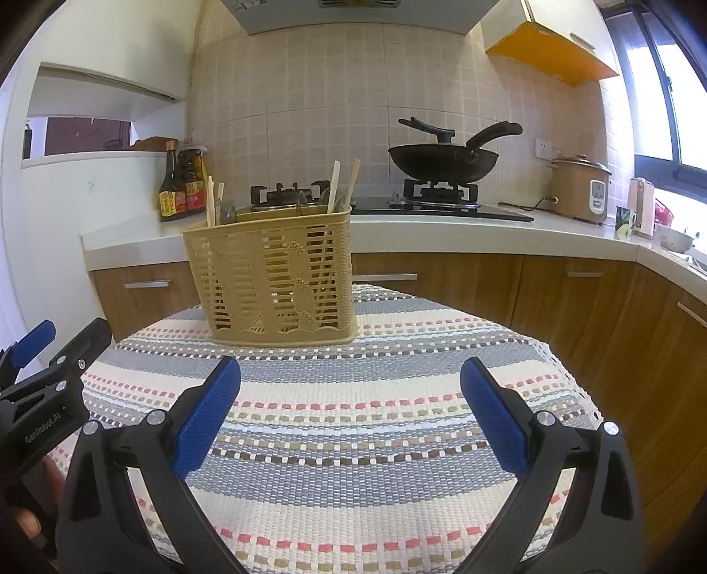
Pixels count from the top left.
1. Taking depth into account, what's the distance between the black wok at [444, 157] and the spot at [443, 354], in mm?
approximately 485 mm
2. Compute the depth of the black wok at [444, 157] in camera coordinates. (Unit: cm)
approximately 55.6 cm
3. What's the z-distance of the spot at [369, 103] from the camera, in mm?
approximately 822 mm
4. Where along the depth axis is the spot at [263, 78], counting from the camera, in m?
approximately 0.765 m
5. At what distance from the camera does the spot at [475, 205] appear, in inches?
approximately 24.8 in
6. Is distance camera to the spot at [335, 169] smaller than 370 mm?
yes
